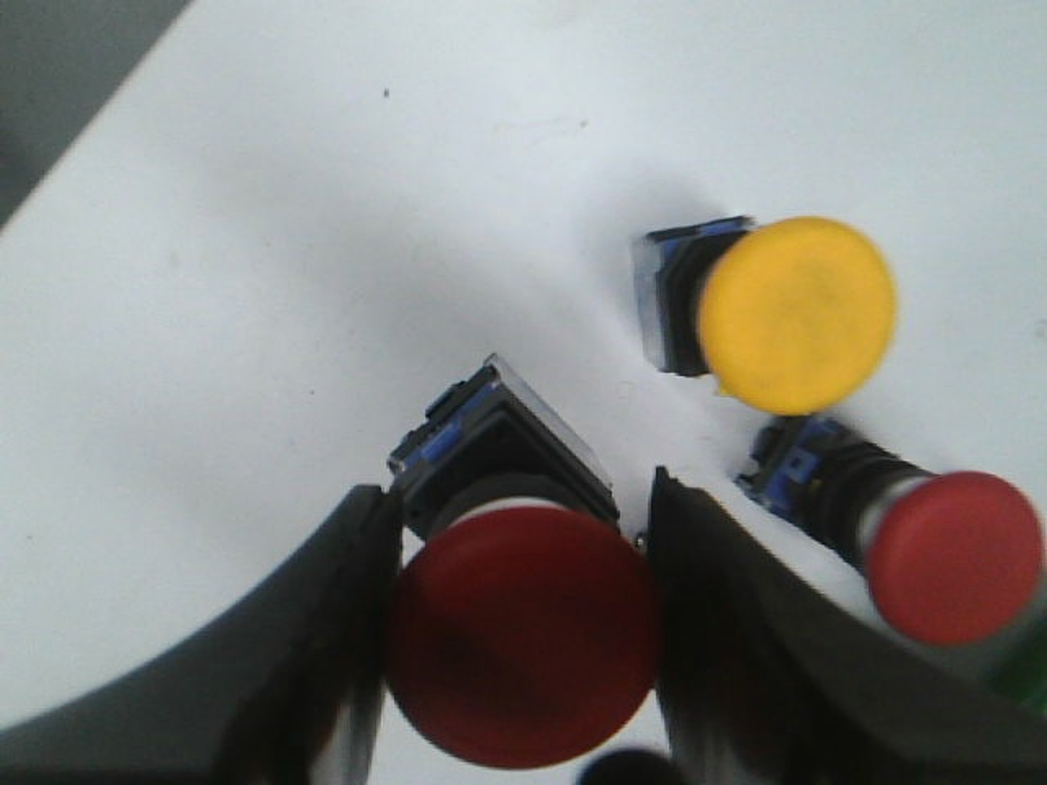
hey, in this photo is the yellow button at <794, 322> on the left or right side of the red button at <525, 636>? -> Right
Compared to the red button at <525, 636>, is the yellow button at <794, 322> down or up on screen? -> Up
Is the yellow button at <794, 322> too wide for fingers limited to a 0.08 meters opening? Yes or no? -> No
